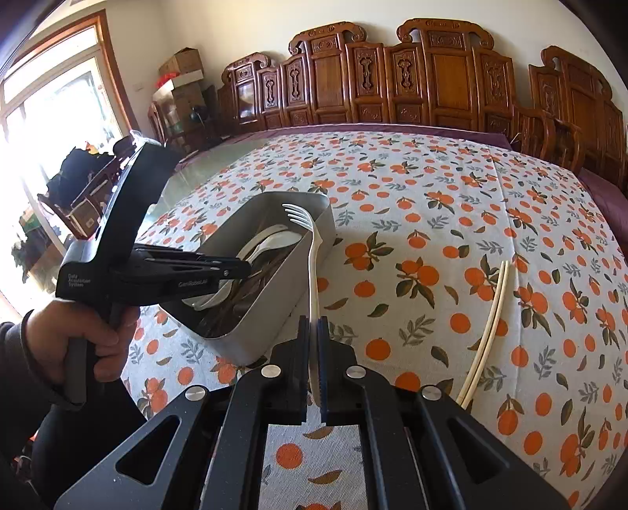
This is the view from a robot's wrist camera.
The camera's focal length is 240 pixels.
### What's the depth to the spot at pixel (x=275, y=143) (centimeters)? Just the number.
72.4

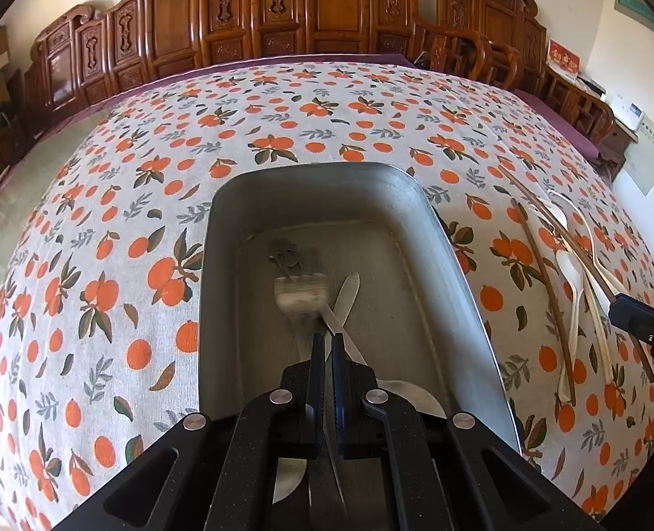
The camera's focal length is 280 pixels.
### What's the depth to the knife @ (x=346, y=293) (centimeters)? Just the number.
17.1

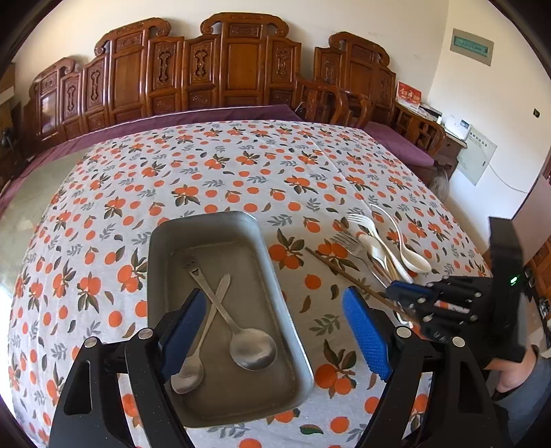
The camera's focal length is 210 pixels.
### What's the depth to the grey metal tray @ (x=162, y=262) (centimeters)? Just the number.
22.3

